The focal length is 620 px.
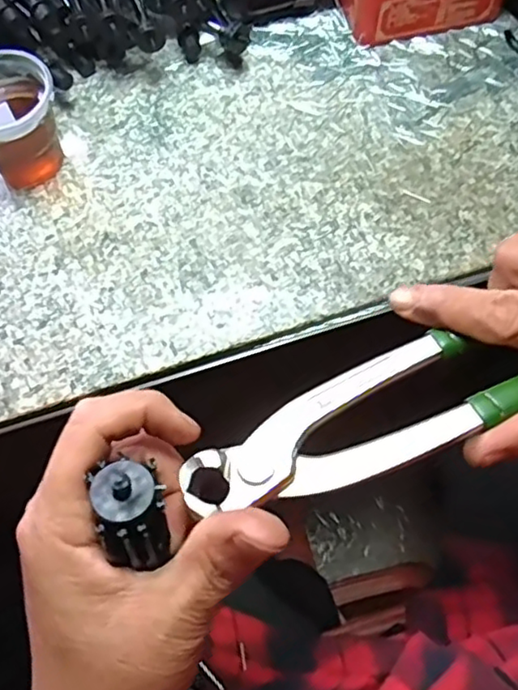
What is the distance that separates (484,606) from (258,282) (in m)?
0.263

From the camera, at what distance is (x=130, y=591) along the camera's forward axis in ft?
0.646

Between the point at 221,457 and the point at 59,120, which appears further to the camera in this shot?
the point at 59,120

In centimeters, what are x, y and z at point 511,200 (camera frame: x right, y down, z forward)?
(16.5, -9.6, 40.4)

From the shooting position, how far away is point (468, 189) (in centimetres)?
40.7

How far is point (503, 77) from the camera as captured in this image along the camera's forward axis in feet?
1.456

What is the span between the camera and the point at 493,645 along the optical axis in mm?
338

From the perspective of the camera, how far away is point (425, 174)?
0.412 m

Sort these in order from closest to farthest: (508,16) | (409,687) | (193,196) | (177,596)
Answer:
(177,596)
(409,687)
(193,196)
(508,16)

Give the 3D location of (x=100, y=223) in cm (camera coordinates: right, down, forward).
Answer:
(-10.5, -8.2, 39.9)

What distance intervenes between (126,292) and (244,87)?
7.39 inches

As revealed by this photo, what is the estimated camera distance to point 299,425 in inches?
8.40

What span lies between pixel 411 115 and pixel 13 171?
280 mm

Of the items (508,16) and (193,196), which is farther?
(508,16)

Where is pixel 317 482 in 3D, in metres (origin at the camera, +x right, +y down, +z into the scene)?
(0.019, 0.045, 0.213)

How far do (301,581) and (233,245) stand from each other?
0.563 metres

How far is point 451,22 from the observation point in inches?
17.83

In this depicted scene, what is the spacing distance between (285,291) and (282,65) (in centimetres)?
19.5

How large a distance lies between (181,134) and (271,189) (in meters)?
0.082

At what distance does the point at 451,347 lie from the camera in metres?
0.227

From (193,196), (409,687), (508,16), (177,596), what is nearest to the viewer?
(177,596)

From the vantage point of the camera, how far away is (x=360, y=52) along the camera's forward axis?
0.453m
